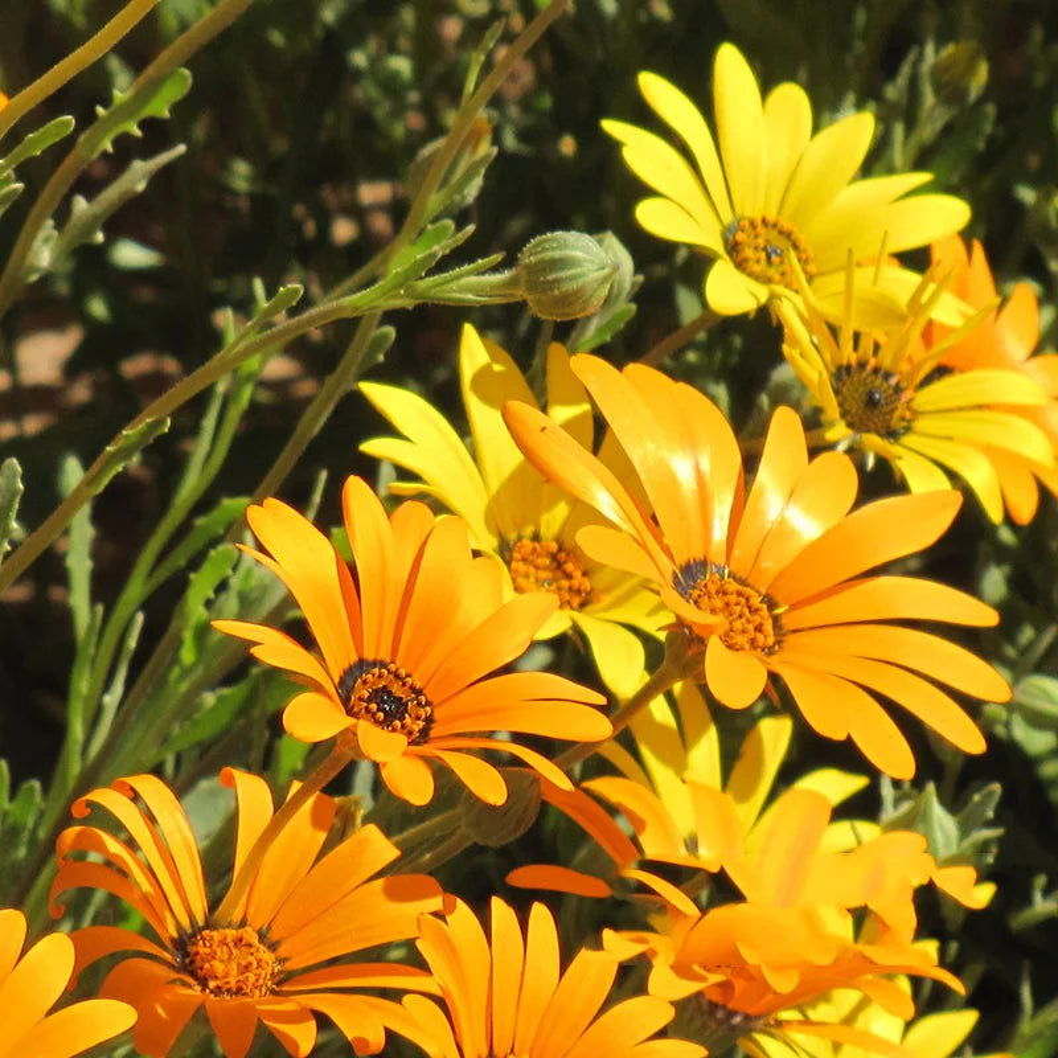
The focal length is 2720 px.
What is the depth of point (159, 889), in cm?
32.6
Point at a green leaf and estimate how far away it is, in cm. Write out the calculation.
Location: (78, 549)
Endpoints: (72, 455), (82, 636)
Apparent size = √((82 − 72)² + (636 − 455)²) = 181 px
Actual size ≈ 2.8 cm
Distance from the camera = focal length × actual size ÷ apparent size = 2720 × 2.8 ÷ 181 = 42.1 cm
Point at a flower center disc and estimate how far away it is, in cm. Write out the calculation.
Location: (232, 963)
Endpoints: (184, 950), (278, 976)
Apparent size = √((278 − 184)² + (976 − 950)²) = 98 px
Actual size ≈ 1.2 cm
Distance from the camera = focal length × actual size ÷ apparent size = 2720 × 1.2 ÷ 98 = 33.3 cm
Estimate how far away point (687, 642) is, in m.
0.337
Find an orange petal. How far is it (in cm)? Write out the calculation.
Location: (866, 541)
Endpoints: (770, 590), (960, 496)
Apparent size = √((960 − 770)² + (590 − 496)²) = 212 px
Actual size ≈ 2.8 cm
Distance from the camera = focal length × actual size ÷ apparent size = 2720 × 2.8 ÷ 212 = 35.9 cm
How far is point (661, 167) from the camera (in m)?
0.402
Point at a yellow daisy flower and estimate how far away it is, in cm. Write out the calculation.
Location: (519, 499)
Endpoints: (376, 382), (640, 681)
Apparent size = √((640 − 376)² + (681 − 382)²) = 399 px
Actual size ≈ 5.6 cm
Distance from the camera = focal length × actual size ÷ apparent size = 2720 × 5.6 ÷ 399 = 38.2 cm
